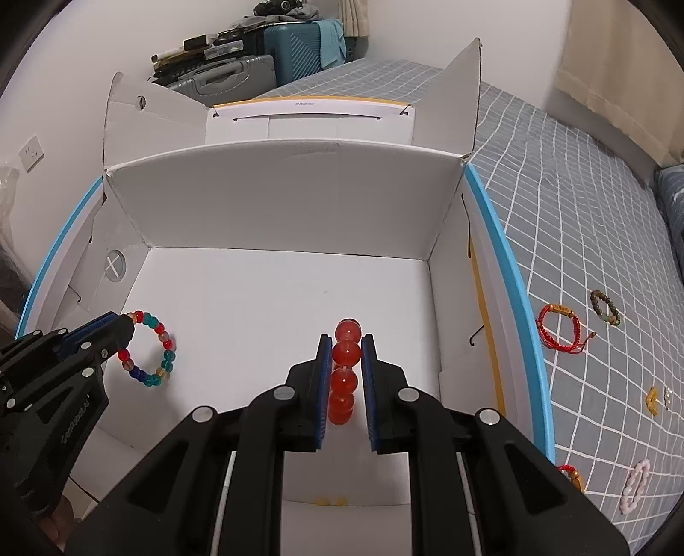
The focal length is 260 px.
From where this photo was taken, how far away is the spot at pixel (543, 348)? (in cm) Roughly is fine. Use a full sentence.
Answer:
Relative to the camera, the spot at pixel (543, 348) sits at a depth of 20 centimetres.
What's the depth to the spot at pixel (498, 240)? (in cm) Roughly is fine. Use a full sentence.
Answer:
From the viewpoint of this photo, the spot at pixel (498, 240) is 12 centimetres away.
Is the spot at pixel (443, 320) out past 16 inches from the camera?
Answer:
nope
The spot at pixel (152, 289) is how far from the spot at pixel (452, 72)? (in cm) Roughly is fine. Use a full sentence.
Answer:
Taking depth into account, the spot at pixel (452, 72) and the spot at pixel (152, 289) are 38 centimetres apart.
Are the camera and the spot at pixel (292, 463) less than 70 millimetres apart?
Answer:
nope
